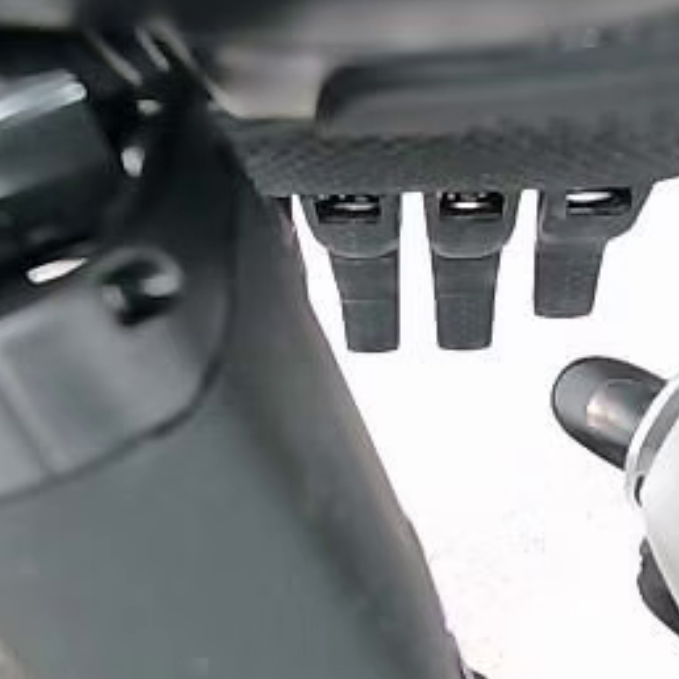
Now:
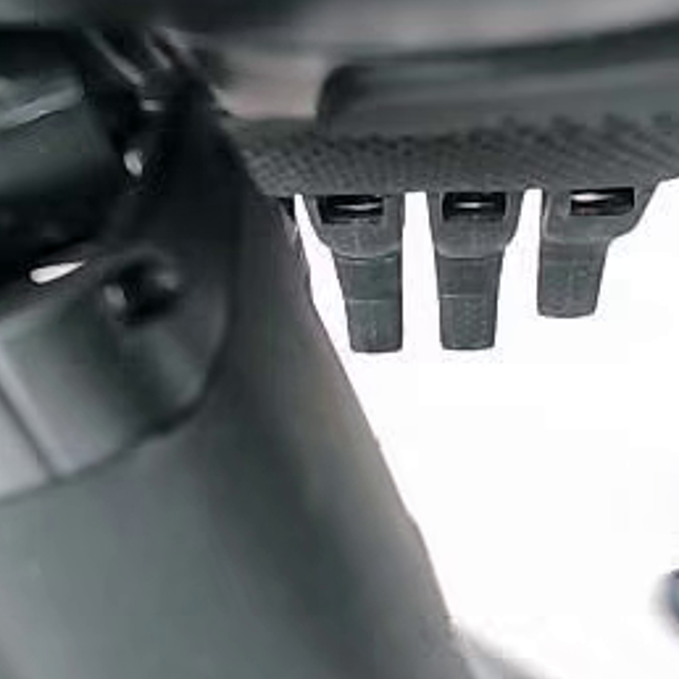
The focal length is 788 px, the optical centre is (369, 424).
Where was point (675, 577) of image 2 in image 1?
hidden
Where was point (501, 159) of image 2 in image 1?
on the gripper
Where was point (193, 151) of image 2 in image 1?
on the gripper
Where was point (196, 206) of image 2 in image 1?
on the gripper
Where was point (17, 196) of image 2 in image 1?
on the gripper
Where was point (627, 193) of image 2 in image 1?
on the gripper
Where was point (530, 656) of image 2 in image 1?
out of view
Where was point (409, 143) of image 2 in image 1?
on the gripper
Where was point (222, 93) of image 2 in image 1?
on the gripper
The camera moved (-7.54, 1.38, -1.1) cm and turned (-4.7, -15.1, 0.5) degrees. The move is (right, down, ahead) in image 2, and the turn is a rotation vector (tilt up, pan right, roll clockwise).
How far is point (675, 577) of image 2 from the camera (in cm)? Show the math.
In image 1: hidden, so can't triangulate
Depth ~ 61.6 cm
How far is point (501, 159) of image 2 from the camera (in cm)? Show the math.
In image 1: it moves with the camera, so can't triangulate
Depth ~ 8.3 cm
